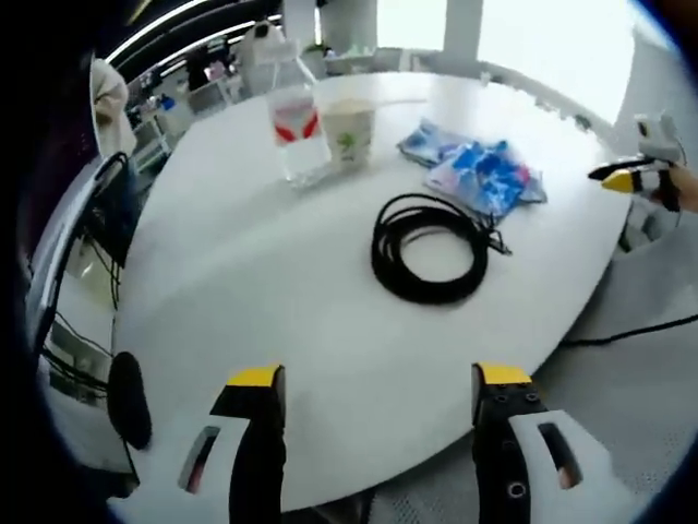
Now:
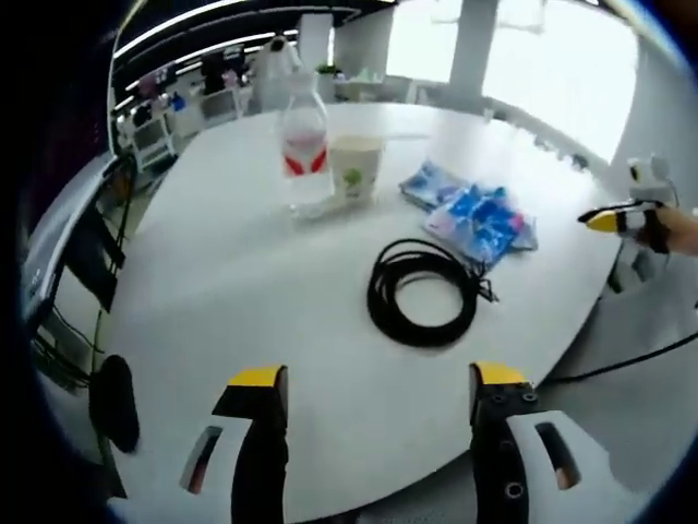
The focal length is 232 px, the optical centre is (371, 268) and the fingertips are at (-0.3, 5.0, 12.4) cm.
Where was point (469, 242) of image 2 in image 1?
[475, 196]
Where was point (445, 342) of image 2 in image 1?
[457, 297]
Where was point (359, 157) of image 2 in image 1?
[351, 120]
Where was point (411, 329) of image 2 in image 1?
[420, 285]
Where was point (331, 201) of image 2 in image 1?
[327, 167]
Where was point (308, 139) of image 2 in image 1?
[297, 106]
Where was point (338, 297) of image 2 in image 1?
[341, 260]
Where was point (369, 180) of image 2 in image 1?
[363, 143]
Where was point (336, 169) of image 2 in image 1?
[329, 134]
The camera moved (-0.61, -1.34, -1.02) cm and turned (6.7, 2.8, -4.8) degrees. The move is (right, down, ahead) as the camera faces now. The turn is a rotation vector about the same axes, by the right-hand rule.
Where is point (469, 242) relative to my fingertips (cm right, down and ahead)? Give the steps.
Match in image 1: (475, 196)
Lens distortion: too large to triangulate
Estimated depth ~ 24.1 cm
Right of the camera ~ 10.9 cm
Down from the camera ~ -2.9 cm
Offset = (right, down, depth) - fingertips = (10.9, -2.9, 24.1) - (-0.3, 5.0, 12.4) = (11.2, -7.9, 11.7) cm
Between the fingers? no
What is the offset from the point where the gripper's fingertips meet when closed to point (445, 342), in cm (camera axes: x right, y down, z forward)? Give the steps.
Match in image 1: (457, 297)
Lens distortion: too large to triangulate
Estimated depth ~ 18.6 cm
Right of the camera ~ 6.4 cm
Down from the camera ~ 6.3 cm
Offset = (right, down, depth) - fingertips = (6.4, 6.3, 18.6) - (-0.3, 5.0, 12.4) = (6.7, 1.3, 6.2) cm
Between the fingers? no
